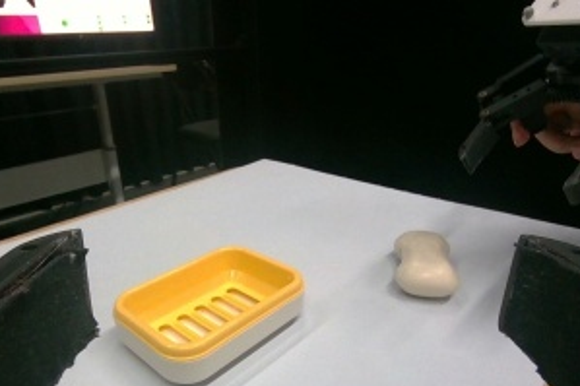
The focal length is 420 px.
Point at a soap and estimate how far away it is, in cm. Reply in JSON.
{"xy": [425, 264], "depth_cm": 35.5}
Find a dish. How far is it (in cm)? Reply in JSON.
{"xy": [208, 313], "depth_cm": 33.8}
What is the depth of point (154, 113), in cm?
209.8
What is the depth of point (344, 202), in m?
0.57
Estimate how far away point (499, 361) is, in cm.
29.0
